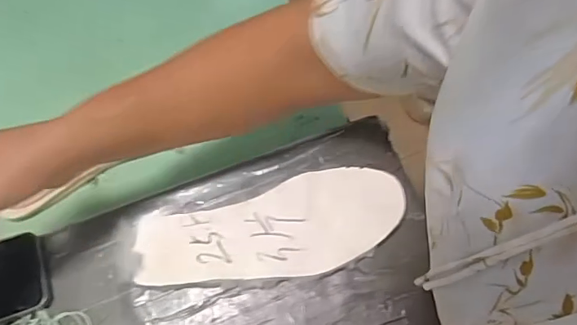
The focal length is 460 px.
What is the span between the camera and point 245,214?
0.450 m

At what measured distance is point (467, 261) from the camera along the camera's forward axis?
310 millimetres

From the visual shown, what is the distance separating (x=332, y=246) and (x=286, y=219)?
5.1cm

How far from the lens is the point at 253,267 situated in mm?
431

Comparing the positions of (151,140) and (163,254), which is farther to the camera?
(163,254)

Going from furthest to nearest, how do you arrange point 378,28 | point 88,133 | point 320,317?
point 320,317
point 88,133
point 378,28

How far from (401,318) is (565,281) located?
18.6cm

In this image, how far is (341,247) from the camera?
1.442 feet

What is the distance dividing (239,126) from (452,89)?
0.183 meters

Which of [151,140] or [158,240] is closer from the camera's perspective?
[151,140]

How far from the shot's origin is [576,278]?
0.260 metres

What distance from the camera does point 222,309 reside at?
43.6 cm

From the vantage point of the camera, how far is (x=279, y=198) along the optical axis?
1.492ft

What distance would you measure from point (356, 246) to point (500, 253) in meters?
0.169

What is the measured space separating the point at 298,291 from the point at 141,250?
154 millimetres

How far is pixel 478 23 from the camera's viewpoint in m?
0.243

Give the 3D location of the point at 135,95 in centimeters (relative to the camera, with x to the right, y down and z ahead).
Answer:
(-11.7, -5.1, 35.5)

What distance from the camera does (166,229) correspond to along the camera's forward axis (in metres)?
0.449

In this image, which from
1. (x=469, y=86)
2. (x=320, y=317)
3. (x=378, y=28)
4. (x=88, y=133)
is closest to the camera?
(x=469, y=86)

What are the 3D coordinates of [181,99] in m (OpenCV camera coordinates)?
(-0.085, -0.050, 0.367)

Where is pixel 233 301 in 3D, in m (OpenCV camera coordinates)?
(-0.052, 0.131, 0.437)

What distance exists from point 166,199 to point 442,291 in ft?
0.913

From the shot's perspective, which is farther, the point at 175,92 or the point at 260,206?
the point at 260,206
